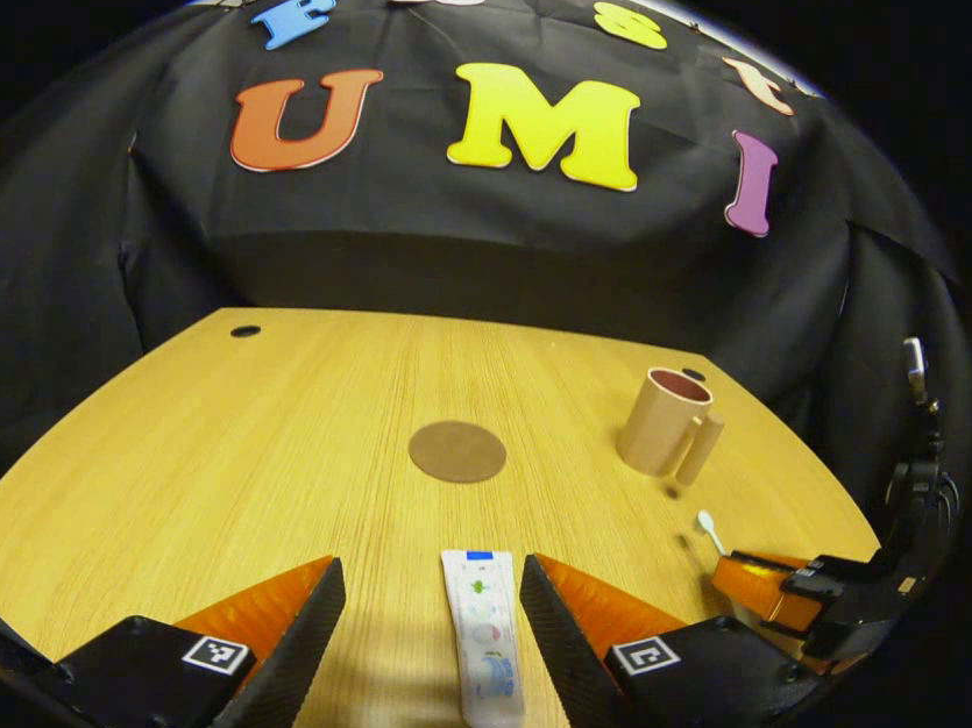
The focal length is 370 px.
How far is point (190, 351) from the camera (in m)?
0.486
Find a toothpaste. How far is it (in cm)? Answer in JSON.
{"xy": [476, 571], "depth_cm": 23.0}
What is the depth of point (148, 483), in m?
0.259
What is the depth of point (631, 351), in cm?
67.6
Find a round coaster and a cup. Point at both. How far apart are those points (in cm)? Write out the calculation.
Round coaster: at (456, 449), depth: about 35.7 cm
Cup: at (673, 426), depth: about 31.2 cm
Offset in the image plane: about 21.3 cm
Depth offset = 35.7 - 31.2 = 4.5 cm
Total distance = sqrt(offset in the image plane^2 + depth offset^2) = sqrt(21.3^2 + 4.5^2) = 21.8 cm
